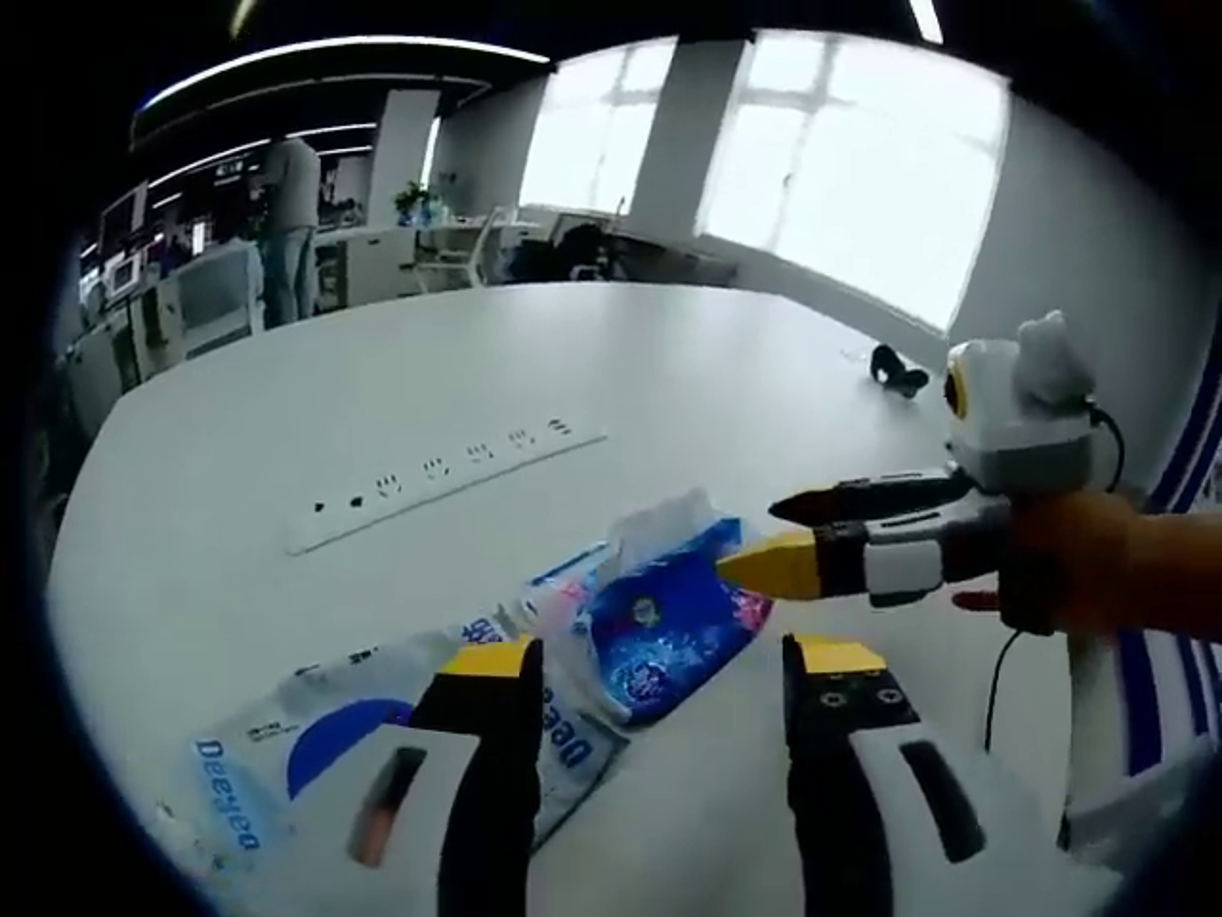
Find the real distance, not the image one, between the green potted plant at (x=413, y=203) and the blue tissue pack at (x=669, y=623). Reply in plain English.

approx 327.4 cm

